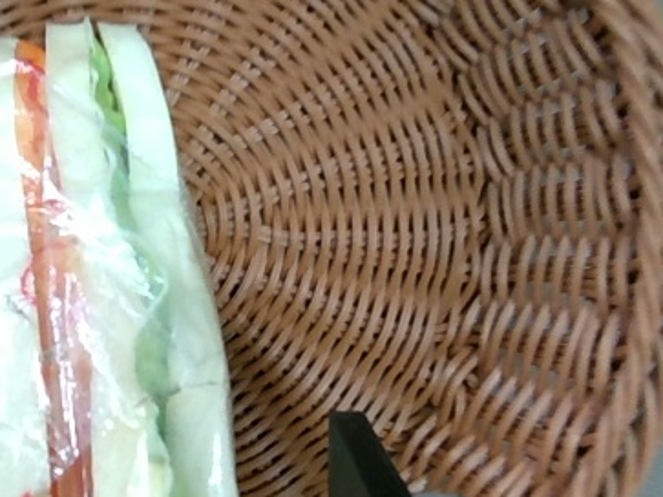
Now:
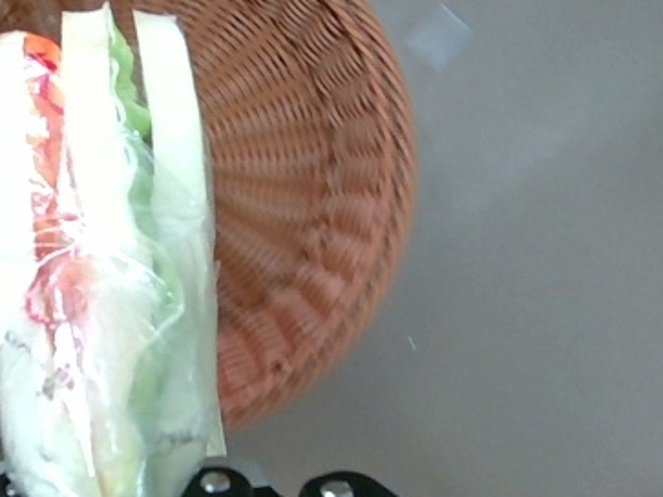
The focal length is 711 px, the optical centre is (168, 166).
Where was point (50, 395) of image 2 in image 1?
moved
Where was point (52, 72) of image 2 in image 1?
moved
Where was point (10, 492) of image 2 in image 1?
on the gripper
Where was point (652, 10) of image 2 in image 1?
out of view
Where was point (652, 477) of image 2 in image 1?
out of view
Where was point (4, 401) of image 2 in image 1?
moved
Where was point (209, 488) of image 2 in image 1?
on the gripper
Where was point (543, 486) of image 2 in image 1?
out of view
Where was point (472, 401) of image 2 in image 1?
out of view
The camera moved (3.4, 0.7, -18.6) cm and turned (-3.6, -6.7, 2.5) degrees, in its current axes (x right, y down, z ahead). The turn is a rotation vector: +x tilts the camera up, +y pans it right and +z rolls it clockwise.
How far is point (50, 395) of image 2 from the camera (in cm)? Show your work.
Match in image 1: it moved, so can't triangulate
Estimated depth: about 11.7 cm
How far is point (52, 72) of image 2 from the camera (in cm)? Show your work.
Match in image 1: it moved, so can't triangulate
Estimated depth: about 15.9 cm
